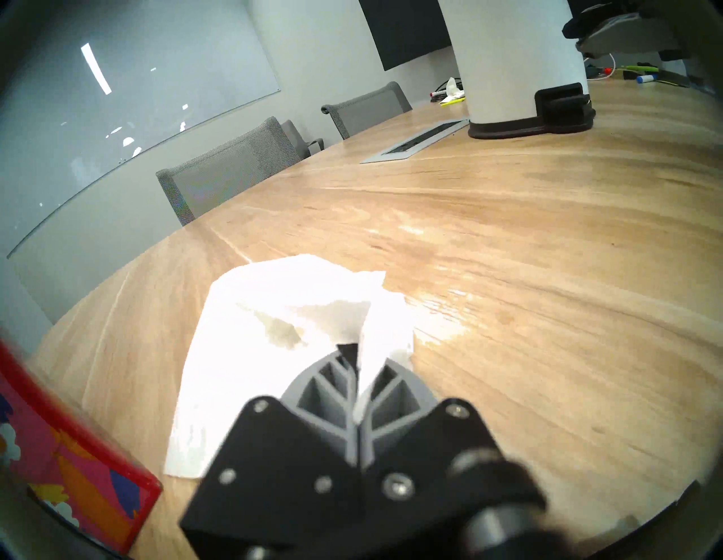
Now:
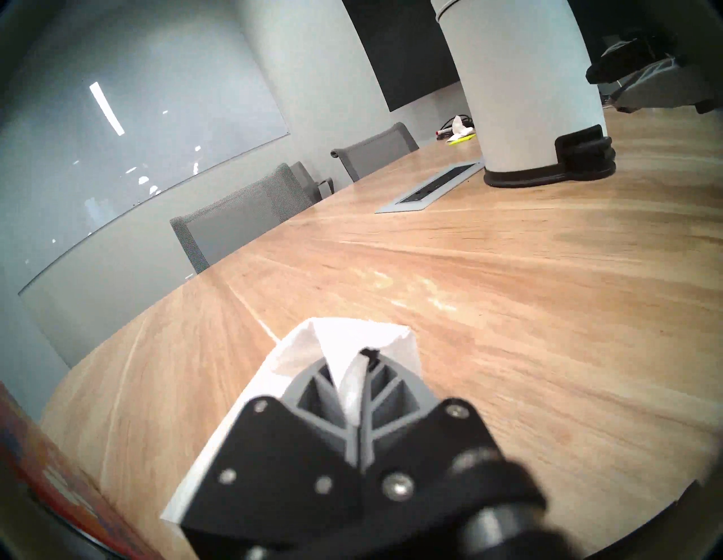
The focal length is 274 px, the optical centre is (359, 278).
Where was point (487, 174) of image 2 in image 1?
[471, 127]
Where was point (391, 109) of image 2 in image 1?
[386, 68]
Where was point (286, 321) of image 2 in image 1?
[267, 252]
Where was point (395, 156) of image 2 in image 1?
[388, 115]
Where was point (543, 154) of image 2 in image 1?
[523, 107]
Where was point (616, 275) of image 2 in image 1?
[576, 203]
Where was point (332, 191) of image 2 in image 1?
[322, 149]
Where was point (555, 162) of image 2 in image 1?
[534, 114]
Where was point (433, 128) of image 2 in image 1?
[427, 90]
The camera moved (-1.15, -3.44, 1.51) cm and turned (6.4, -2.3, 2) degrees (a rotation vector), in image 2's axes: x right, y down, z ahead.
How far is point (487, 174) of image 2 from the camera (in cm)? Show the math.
Match in image 1: (471, 127)
Lens distortion: too large to triangulate
Estimated depth ≈ 38.0 cm
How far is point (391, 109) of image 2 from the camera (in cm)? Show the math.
Match in image 1: (386, 68)
Lens distortion: too large to triangulate
Estimated depth ≈ 137.2 cm
